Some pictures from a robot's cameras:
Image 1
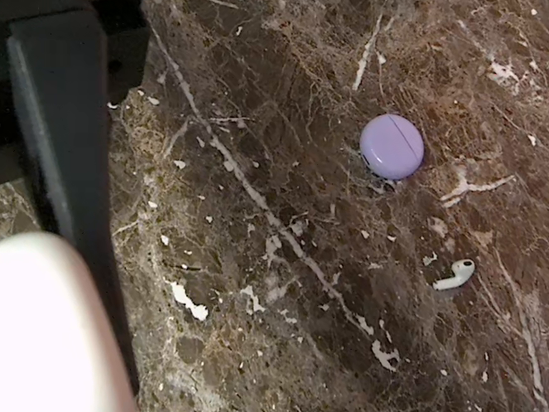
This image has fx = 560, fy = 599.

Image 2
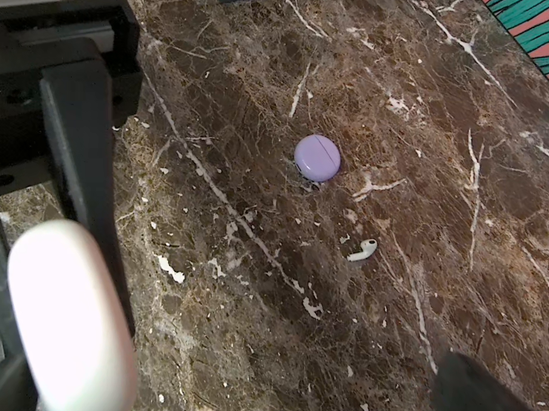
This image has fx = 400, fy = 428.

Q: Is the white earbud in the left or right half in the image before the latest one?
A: right
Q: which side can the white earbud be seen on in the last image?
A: right
